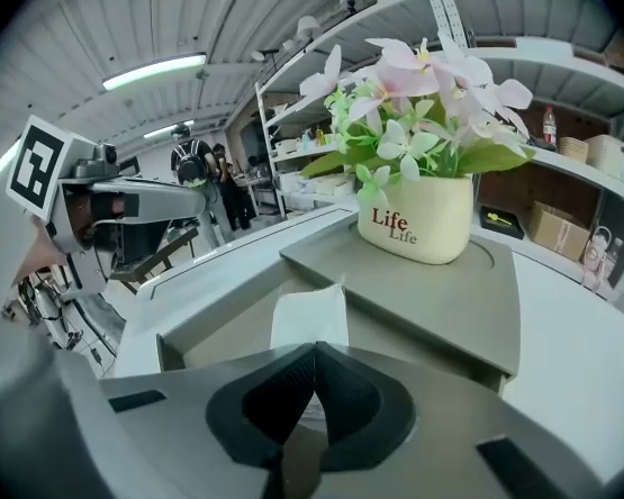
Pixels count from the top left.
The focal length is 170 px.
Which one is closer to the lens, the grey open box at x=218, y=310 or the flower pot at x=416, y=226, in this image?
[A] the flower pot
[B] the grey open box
A
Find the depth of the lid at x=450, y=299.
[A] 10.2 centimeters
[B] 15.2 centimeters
A
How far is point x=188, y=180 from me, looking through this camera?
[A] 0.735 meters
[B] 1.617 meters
B
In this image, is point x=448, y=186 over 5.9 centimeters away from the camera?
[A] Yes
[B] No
A
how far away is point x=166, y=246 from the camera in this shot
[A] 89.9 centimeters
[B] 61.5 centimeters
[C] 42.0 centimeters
A
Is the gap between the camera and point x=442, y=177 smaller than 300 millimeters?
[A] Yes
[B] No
A
